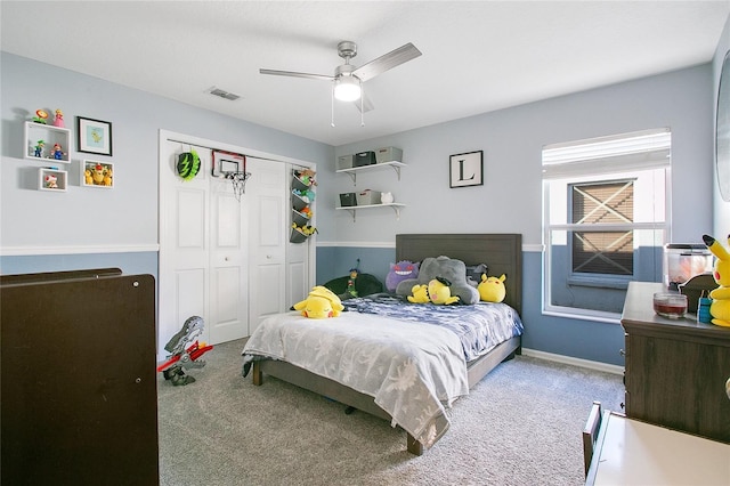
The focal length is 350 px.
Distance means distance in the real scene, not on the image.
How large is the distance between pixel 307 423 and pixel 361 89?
2311mm

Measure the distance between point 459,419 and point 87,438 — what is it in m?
2.04

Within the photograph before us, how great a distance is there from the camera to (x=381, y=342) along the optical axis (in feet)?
7.03

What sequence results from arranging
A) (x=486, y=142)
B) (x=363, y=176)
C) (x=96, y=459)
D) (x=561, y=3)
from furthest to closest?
(x=363, y=176) > (x=486, y=142) > (x=561, y=3) > (x=96, y=459)

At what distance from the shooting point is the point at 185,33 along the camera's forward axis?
92.0 inches

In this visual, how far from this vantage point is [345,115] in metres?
3.92

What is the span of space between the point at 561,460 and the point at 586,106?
2.93 meters

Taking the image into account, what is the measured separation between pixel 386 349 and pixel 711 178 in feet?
9.20

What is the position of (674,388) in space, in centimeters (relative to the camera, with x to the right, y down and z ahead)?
(95, 44, 106)

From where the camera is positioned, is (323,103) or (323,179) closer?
(323,103)

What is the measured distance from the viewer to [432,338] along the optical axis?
228 cm

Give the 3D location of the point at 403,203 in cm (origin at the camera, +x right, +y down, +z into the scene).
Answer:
(49, -51, 448)

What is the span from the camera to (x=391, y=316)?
9.46 ft

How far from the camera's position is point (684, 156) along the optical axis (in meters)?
2.76

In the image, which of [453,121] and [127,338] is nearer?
[127,338]

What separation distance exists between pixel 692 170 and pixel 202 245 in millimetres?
4503

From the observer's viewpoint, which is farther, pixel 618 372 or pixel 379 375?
pixel 618 372

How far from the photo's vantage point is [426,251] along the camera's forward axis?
13.8 feet

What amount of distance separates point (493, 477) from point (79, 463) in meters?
1.72

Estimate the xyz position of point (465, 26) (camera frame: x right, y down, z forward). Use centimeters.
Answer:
(65, -139, 225)

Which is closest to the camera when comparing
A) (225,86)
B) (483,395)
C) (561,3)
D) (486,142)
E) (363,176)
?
(561,3)

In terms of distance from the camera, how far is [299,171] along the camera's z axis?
4.70 meters

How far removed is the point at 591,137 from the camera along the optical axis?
3.18 metres
